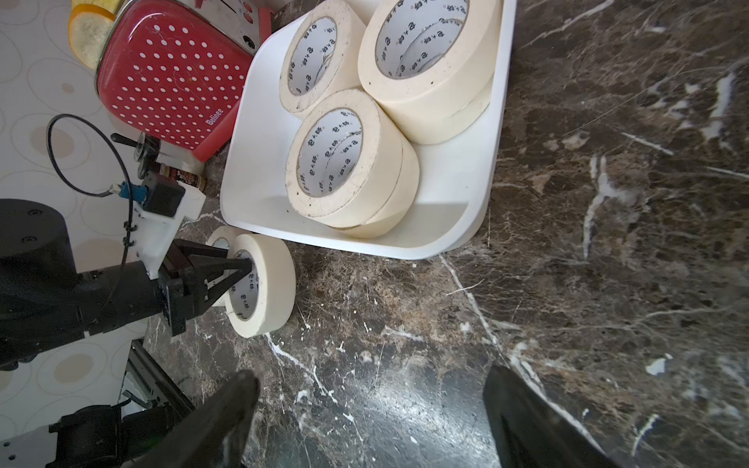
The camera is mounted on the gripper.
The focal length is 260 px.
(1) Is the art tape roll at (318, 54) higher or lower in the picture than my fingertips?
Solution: In the picture, the art tape roll at (318, 54) appears higher than the fingertips.
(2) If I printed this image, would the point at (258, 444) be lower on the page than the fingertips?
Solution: Yes.
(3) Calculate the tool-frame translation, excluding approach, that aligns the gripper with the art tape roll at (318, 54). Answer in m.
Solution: Move 0.069 m to the left and 0.126 m up.
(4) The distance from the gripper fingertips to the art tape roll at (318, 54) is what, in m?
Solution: My estimate: 0.338 m.
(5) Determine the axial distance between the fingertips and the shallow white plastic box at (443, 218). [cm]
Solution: Roughly 16.4 cm ahead of the tips.
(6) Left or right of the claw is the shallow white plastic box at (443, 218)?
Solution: Easy: right.
